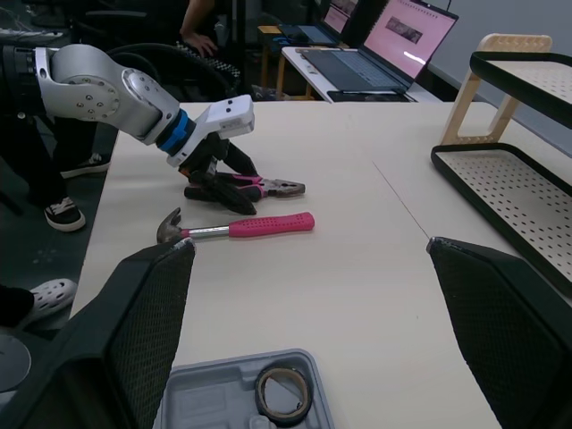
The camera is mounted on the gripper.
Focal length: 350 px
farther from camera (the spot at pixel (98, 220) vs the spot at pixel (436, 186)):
The spot at pixel (436, 186)
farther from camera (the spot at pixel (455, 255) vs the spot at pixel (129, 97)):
The spot at pixel (129, 97)
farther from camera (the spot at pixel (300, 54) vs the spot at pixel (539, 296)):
The spot at pixel (300, 54)
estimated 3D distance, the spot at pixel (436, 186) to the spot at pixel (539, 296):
20 in
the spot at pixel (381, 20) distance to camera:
56 in
